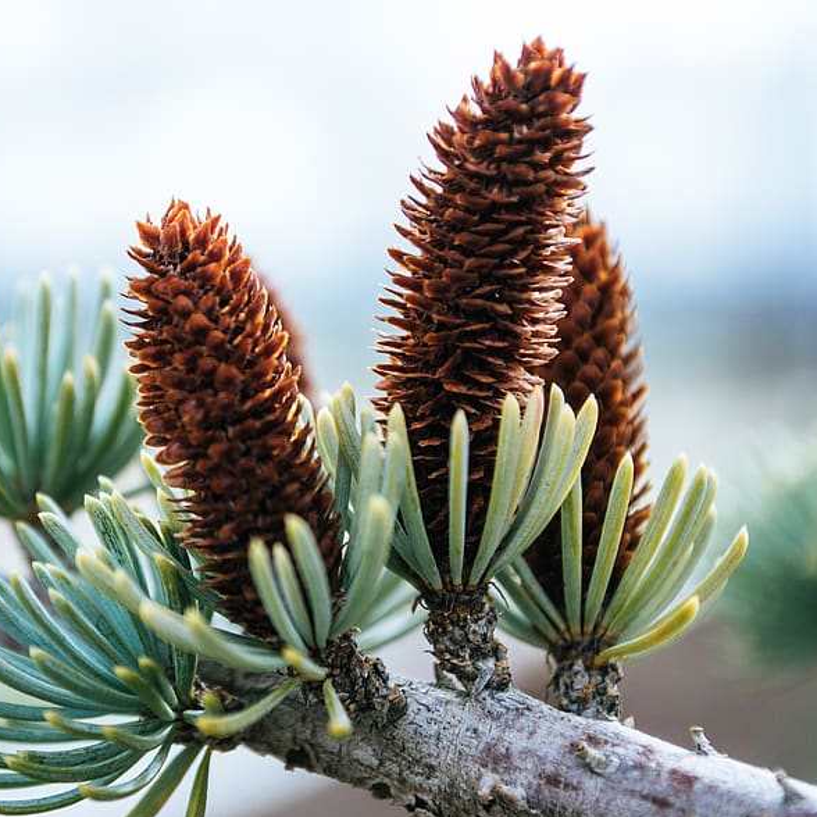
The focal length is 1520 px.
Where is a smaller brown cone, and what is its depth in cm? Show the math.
Pixel: (616, 436)
Edge pixels: (587, 716), (603, 224)
Size in pixels = √((603 − 587)² + (716 − 224)²) = 492 px
Actual size ≈ 4.1 cm
Distance = focal length × actual size / size in pixels = 1520 × 4.1 / 492 = 12.7 cm
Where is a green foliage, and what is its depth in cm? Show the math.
Pixel: (509, 496)
Edge pixels: (336, 496), (578, 471)
Size in pixels = √((578 − 336)² + (496 − 471)²) = 243 px
Actual size ≈ 1.8 cm
Distance = focal length × actual size / size in pixels = 1520 × 1.8 / 243 = 11.3 cm
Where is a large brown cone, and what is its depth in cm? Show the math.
Pixel: (482, 268)
Edge pixels: (445, 585), (537, 39)
Size in pixels = √((537 − 445)² + (585 − 39)²) = 554 px
Actual size ≈ 4.2 cm
Distance = focal length × actual size / size in pixels = 1520 × 4.2 / 554 = 11.5 cm
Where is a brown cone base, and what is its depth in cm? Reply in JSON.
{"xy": [466, 642], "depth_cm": 12.2}
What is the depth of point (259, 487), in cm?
11.4
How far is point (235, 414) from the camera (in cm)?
11.3
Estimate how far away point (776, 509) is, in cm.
20.7
